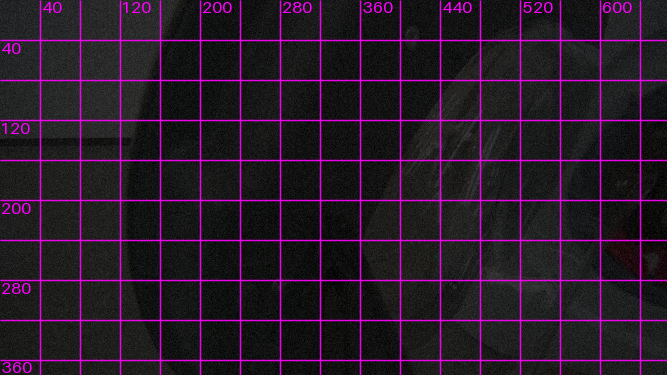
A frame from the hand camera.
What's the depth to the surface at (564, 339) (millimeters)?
The surface at (564, 339) sits about 434 mm away.

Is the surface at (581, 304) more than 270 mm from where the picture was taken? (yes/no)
Yes.

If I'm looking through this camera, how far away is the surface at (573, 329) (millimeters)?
Roughly 417 mm.

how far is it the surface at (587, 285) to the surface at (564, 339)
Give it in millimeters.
About 120 mm apart.

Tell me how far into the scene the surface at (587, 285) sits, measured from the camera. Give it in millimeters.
I'd estimate 398 mm.

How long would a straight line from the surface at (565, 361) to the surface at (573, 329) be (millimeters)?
The distance is about 85 mm.

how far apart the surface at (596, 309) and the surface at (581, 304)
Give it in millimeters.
~21 mm

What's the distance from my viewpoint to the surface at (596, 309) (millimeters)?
Close to 397 mm.

